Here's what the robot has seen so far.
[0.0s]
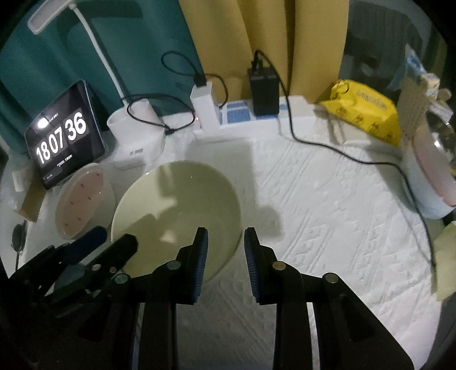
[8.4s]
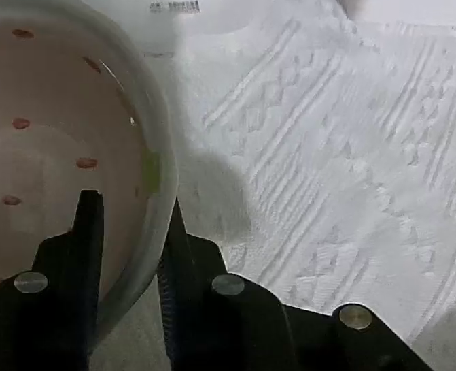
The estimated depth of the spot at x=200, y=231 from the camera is 0.18 metres.
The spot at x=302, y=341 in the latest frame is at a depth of 0.08 metres.
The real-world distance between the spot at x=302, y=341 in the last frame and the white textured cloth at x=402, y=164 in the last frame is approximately 0.15 metres.
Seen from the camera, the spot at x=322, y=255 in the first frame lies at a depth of 0.15 metres.
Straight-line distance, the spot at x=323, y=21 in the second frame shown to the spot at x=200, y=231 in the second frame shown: 0.14 metres.
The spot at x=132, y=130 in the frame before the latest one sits 0.26 metres from the camera.
